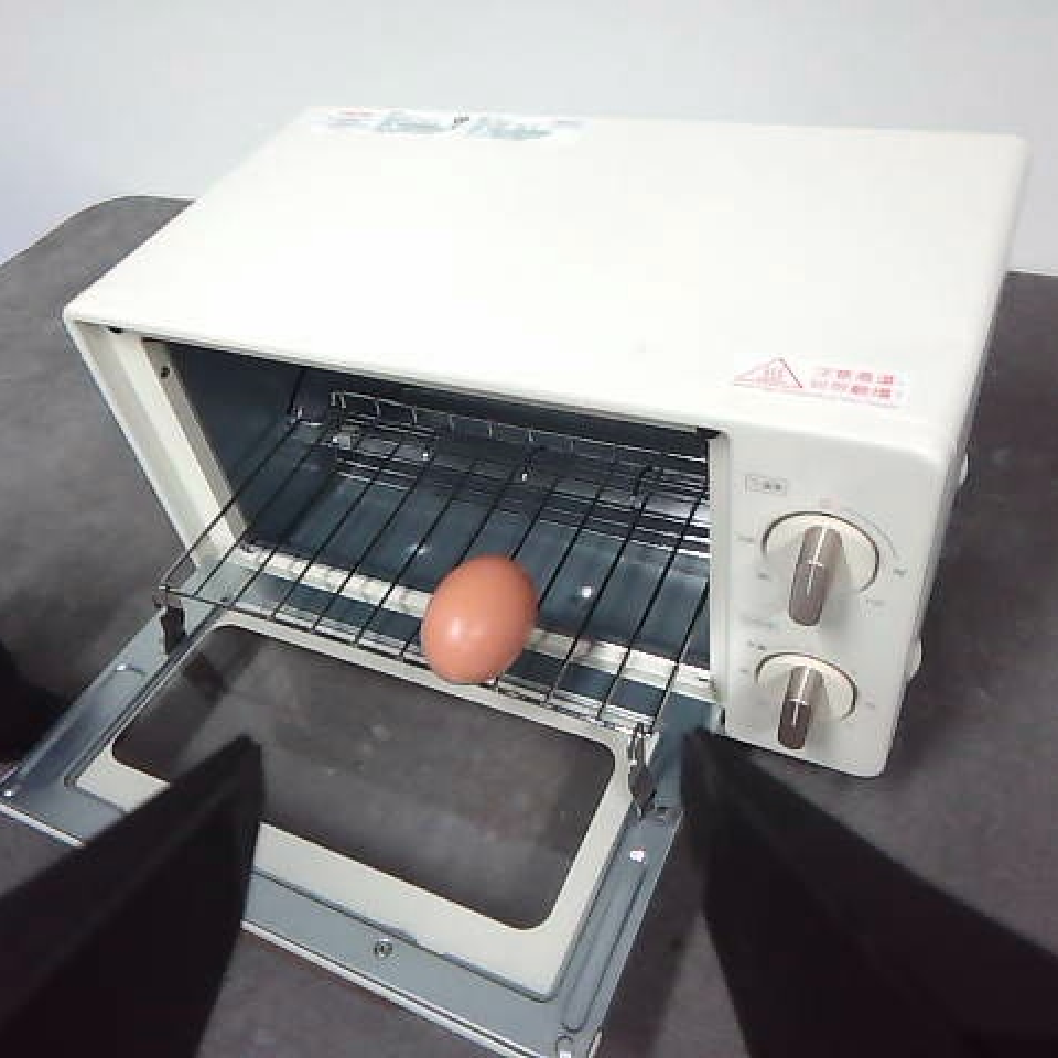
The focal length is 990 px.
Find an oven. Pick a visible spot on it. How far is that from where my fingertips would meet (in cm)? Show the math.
Where the fingertips would meet: at (477, 764), depth ≈ 12.3 cm
Oven: at (673, 245), depth ≈ 38.8 cm
Forward = object depth - fingertip depth = 38.8 - 12.3 = 26.5 cm
Right of the fingertips ≈ 7.8 cm
Down from the fingertips ≈ -13.9 cm
Distance = sqrt(forward^2 + right^2 + down^2) = sqrt(26.5^2 + 7.8^2 + (-13.9)^2) = 30.9 cm
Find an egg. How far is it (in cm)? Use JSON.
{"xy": [479, 616], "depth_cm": 40.8}
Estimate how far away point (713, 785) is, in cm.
10.5
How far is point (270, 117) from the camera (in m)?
0.869
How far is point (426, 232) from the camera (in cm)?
42.8
